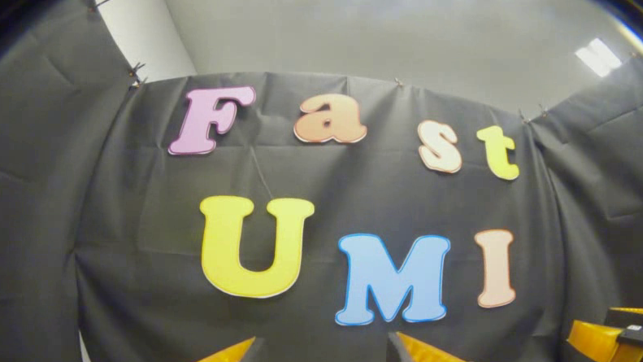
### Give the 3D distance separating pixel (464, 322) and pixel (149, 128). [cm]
151.6

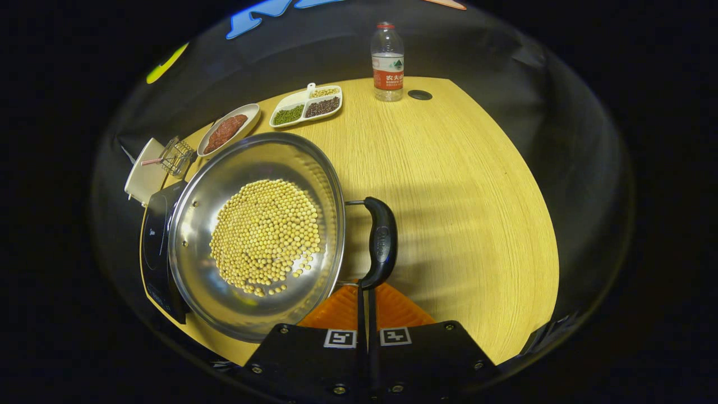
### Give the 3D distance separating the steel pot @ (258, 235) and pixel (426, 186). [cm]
22.5

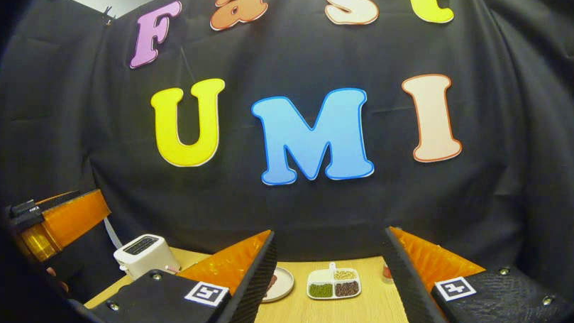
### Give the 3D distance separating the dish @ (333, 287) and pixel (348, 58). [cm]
77.1

